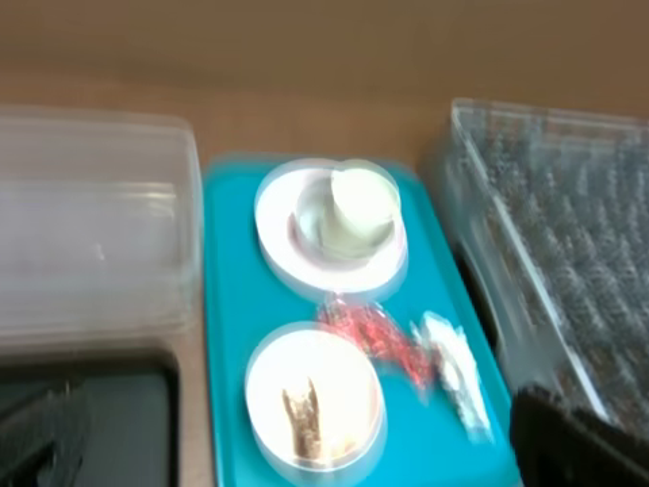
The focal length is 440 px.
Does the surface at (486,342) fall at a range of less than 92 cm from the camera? yep
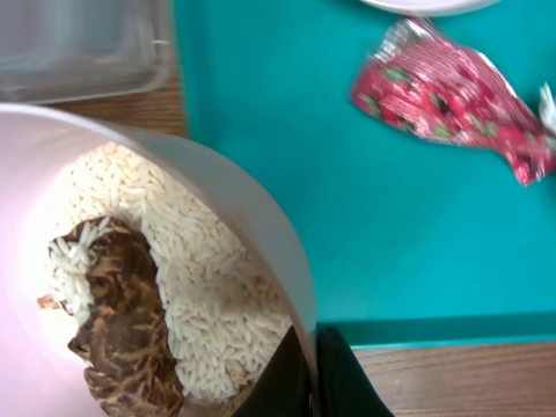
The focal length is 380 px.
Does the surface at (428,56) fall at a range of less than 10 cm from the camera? nope
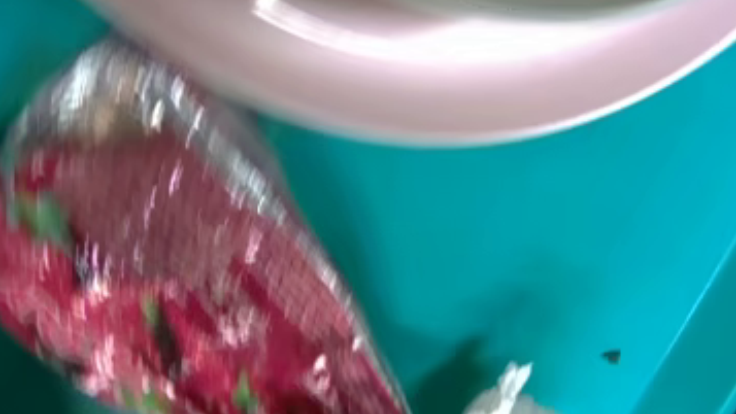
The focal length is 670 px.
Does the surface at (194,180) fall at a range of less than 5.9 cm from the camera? nope
